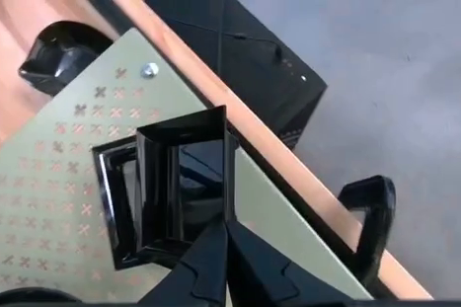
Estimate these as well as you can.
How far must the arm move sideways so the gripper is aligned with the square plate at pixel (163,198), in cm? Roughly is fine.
left 3 cm
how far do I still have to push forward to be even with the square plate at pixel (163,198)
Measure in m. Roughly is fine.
about 0.04 m
